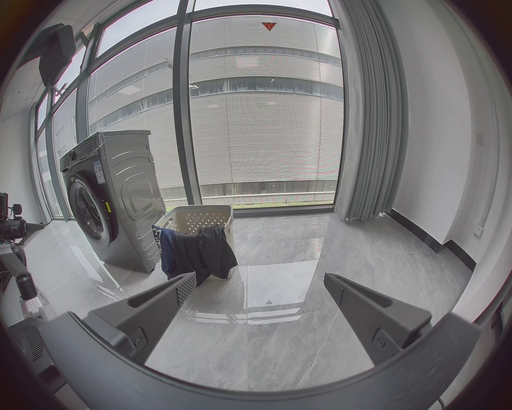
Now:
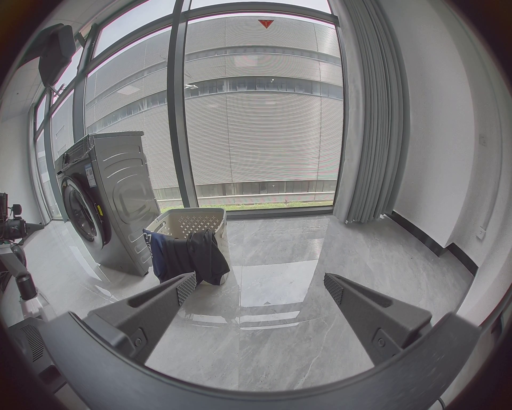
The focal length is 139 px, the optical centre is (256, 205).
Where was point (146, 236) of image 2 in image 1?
[155, 232]
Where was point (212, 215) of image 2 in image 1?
[218, 212]
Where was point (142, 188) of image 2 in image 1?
[149, 185]
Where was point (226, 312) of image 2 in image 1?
[233, 305]
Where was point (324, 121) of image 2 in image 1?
[324, 121]
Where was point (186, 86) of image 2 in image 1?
[189, 86]
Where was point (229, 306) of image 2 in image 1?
[236, 300]
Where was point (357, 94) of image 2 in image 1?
[357, 96]
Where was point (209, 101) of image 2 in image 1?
[210, 101]
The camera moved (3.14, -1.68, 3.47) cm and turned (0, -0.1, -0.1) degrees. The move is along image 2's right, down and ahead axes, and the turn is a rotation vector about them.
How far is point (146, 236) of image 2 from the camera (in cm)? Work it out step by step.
In image 1: (155, 232)
Lens distortion: too large to triangulate
Estimated depth ≈ 51.7 cm
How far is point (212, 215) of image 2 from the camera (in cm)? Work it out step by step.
In image 1: (218, 212)
Lens distortion: small
With the camera's turn undone = (218, 212) rotated by (0, 0.1, 0.1) degrees = (218, 212)
Shift in x = 218 - 212 = 6 px, too small to triangulate
Estimated depth ≈ 75.6 cm
